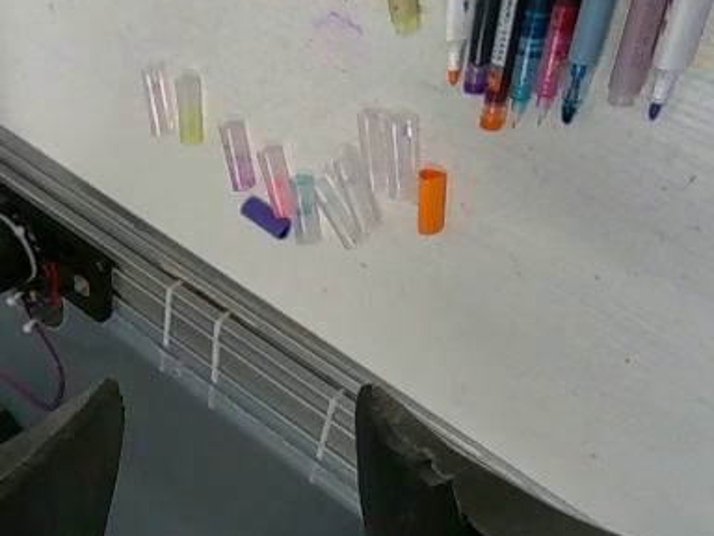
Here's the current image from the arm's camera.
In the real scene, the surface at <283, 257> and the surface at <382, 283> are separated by 0.069 m, point to point.
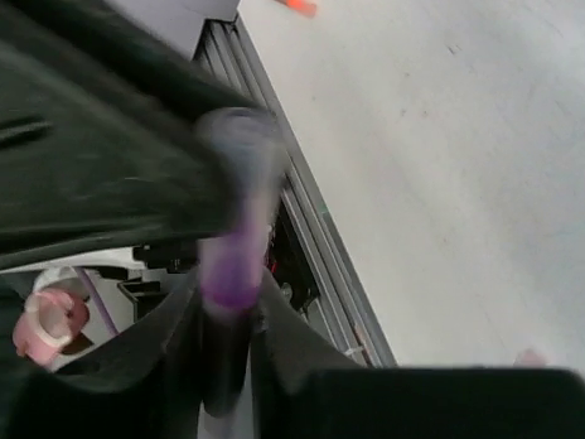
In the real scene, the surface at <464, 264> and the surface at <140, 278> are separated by 0.626 m, point to point.
